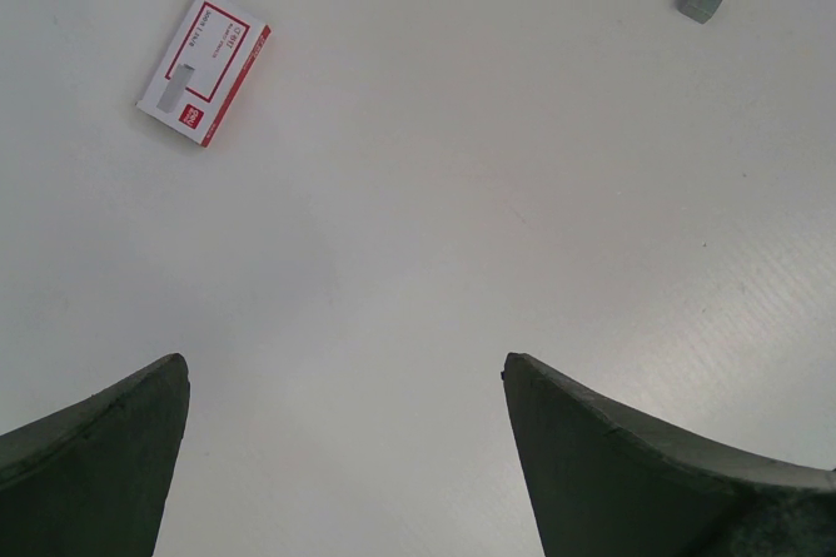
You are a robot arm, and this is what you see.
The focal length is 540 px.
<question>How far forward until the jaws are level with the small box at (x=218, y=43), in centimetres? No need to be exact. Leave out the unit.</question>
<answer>19</answer>
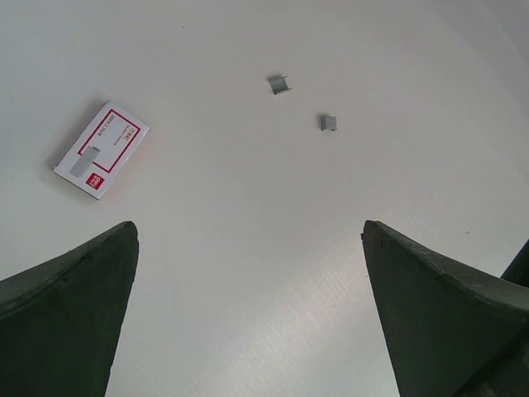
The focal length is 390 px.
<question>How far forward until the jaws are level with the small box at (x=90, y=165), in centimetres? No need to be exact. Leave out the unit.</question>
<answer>11</answer>
